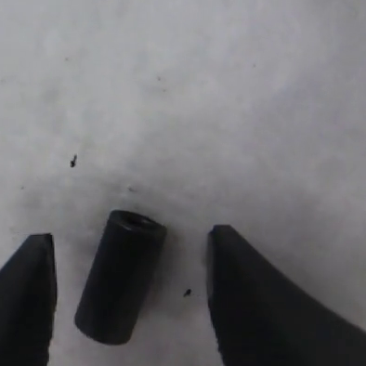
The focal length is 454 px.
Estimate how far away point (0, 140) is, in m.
0.146
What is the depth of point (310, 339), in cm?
7.1
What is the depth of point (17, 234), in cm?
14.6
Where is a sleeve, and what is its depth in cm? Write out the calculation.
Position in the image: (121, 290)
Endpoints: (91, 268), (148, 288)
Span in the image = sqrt((148 - 91)^2 + (288 - 268)^2) = 60 px
True span: about 1.7 cm
Distance = focal length * true span / span in the image = 454 * 1.7 / 60 = 12.9 cm
